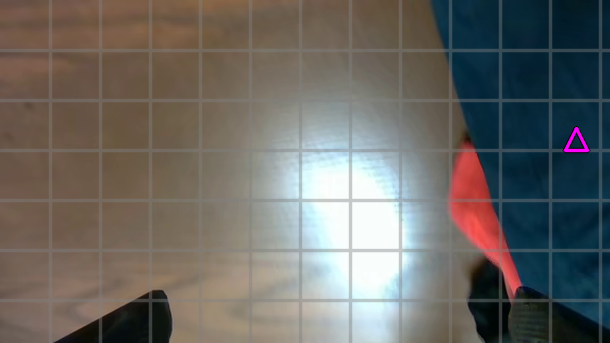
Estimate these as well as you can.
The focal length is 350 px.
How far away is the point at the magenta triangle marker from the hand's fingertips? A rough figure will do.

16 centimeters.

